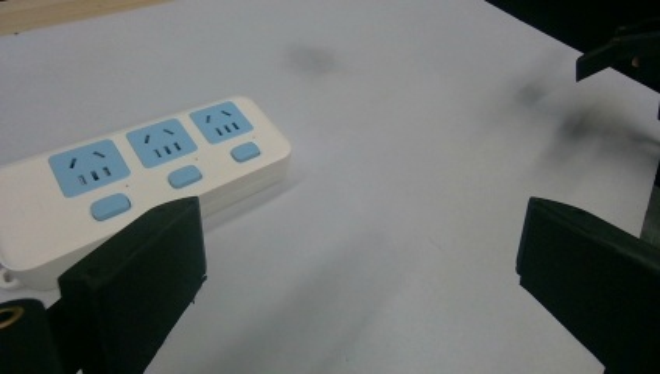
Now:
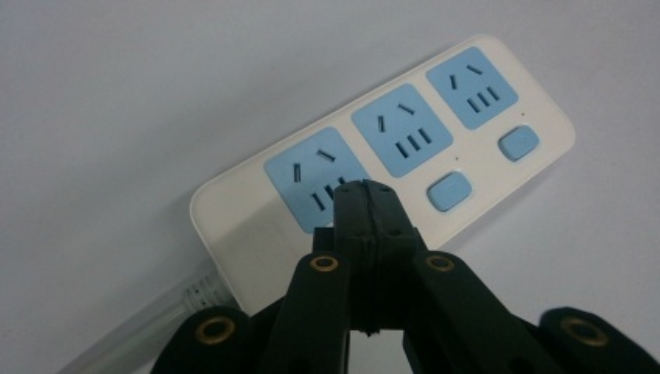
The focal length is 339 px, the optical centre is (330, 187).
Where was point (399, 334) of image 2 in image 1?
hidden
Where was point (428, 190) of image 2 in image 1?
[169, 176]
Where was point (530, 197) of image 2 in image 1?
[279, 199]
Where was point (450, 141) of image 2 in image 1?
[195, 149]
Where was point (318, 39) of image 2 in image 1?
[139, 103]
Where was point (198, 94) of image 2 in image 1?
[32, 131]
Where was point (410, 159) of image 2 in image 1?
[161, 158]
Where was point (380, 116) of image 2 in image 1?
[148, 135]
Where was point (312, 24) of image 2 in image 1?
[137, 94]
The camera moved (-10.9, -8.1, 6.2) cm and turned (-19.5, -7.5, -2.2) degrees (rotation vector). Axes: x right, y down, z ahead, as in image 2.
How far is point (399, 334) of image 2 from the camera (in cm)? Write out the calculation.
In image 1: hidden, so can't triangulate
Estimated depth ≈ 15.0 cm
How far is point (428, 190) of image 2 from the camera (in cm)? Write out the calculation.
In image 1: (169, 176)
Lens distortion: small
With the camera's turn undone = (169, 176) rotated by (19.5, 7.5, 2.2) degrees = (214, 53)
Disparity in x = 214 - 428 = -214 px
Pixels from centre = 214 - 330 = -116 px
Depth = (focal length · move right - pixels from centre · move ahead) / disparity = (339 · (-10.9) - (-116) · 6.2) / (-214) = (-3695.1 - (-719.2)) / (-214) = -2975.9 / (-214) = 13.9 cm
